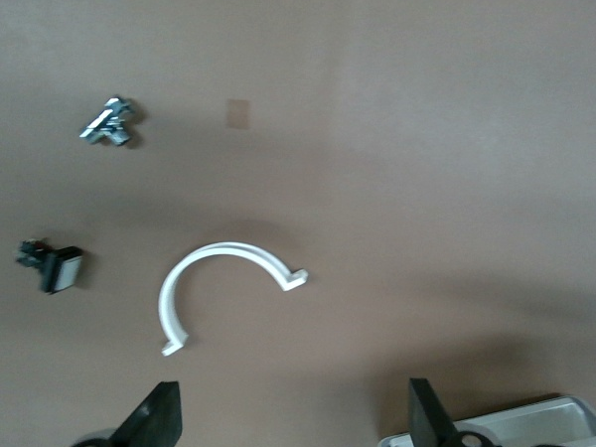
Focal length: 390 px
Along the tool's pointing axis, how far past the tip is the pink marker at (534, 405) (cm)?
not in the image
